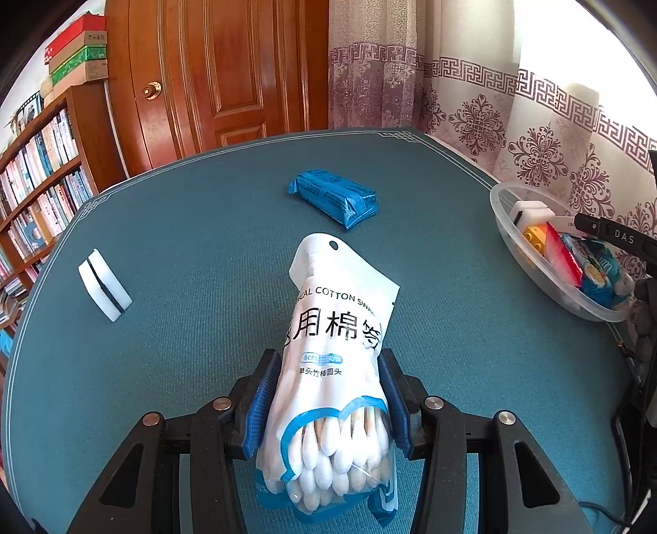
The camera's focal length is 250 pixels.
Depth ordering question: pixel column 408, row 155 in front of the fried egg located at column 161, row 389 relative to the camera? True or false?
This image doesn't seem to have a fried egg in it.
